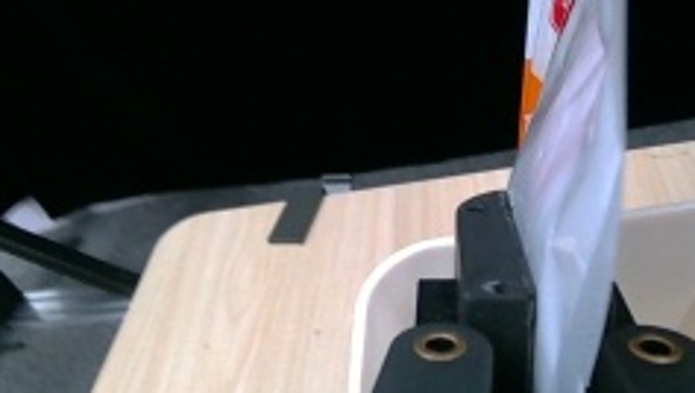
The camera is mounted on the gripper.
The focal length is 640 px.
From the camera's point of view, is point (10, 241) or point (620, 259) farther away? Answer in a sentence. Point (10, 241) sits farther back.
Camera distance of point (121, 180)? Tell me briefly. Somewhere near 1.3 m.
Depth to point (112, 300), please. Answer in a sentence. That's 1.4 m.
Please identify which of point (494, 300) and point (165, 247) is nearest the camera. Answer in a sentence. Point (494, 300) is closest.
